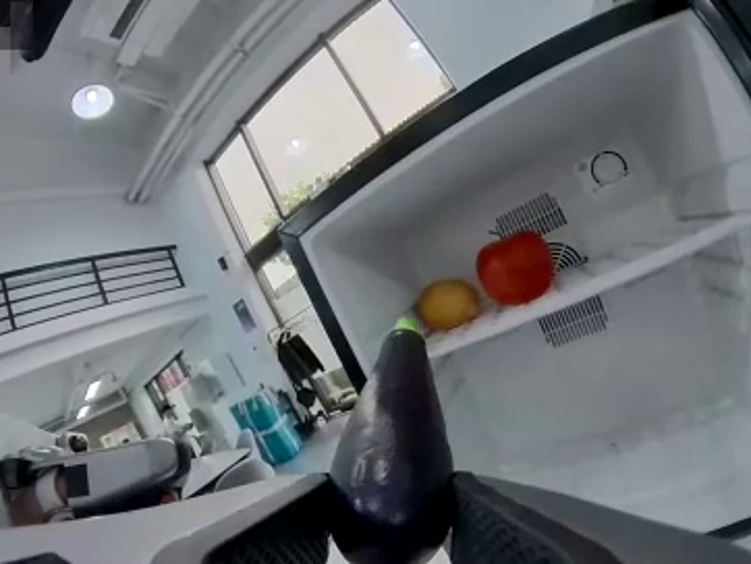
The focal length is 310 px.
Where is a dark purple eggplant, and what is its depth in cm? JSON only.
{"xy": [393, 517], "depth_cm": 7.9}
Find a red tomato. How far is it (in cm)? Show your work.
Pixel: (517, 272)
Opposite edges: (481, 281), (550, 258)
Size in the image = √((550 - 481)² + (281 - 258)²) = 73 px
Actual size ≈ 7.1 cm
Depth = focal length · actual size / size in the image = 310 · 7.1 / 73 = 30.2 cm
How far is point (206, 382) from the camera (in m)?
4.12
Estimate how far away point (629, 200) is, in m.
0.31
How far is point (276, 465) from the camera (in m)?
3.31
